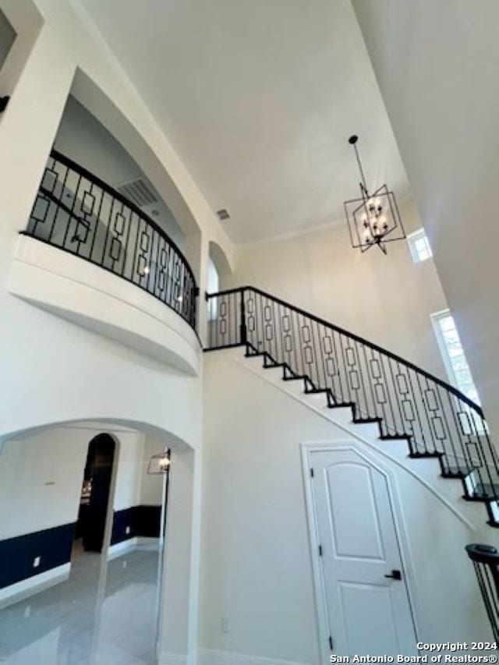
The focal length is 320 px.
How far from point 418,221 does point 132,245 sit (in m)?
5.78

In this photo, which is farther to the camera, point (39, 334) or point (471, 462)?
point (471, 462)

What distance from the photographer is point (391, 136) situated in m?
5.20

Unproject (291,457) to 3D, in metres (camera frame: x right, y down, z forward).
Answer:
(0.55, 1.62, 4.13)

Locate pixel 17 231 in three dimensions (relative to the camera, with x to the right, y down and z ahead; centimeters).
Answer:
(-172, -75, 236)

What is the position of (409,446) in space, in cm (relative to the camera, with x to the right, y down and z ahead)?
(187, 133, 371)

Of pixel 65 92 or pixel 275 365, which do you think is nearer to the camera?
pixel 65 92

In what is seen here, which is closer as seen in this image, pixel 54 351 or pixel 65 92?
pixel 54 351

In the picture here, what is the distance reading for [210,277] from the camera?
8164mm

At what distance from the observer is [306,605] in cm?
357

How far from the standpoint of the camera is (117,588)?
5758mm

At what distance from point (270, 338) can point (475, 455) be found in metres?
3.87

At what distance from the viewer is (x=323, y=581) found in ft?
11.8

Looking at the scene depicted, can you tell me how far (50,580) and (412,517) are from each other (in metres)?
6.44

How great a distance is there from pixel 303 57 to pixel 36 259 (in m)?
4.15

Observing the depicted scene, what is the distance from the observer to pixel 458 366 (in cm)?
516

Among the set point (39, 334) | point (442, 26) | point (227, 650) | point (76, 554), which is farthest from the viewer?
point (76, 554)

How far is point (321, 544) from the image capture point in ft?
12.2

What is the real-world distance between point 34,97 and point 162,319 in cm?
222

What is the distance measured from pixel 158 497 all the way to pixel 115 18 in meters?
9.91

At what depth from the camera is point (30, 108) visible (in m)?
2.65

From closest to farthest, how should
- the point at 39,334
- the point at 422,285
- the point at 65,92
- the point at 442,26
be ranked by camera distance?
the point at 442,26 < the point at 39,334 < the point at 65,92 < the point at 422,285

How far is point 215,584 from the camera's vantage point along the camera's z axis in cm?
393
